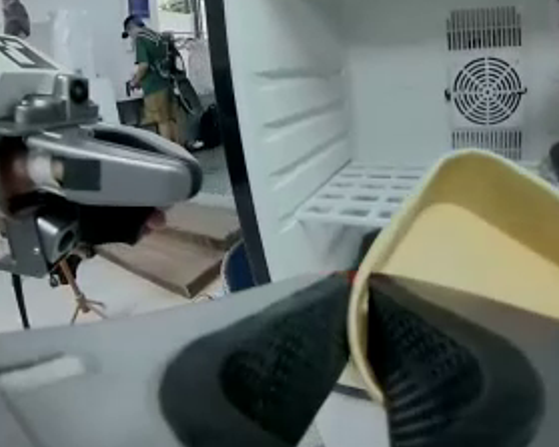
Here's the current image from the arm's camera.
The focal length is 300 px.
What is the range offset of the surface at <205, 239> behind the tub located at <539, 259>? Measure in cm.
about 191.5 cm

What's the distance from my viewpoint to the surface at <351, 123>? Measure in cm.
about 37.0 cm

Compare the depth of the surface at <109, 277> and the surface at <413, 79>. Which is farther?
the surface at <109, 277>

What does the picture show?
A black-fingered gripper holds a pale yellow container in front of an open white fridge-like compartment, with another gripper device at the left and a person in the background.

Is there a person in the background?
Yes, someone is standing in the background at the upper left.

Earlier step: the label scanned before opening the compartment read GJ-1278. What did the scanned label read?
The scanned label read GJ-1278.

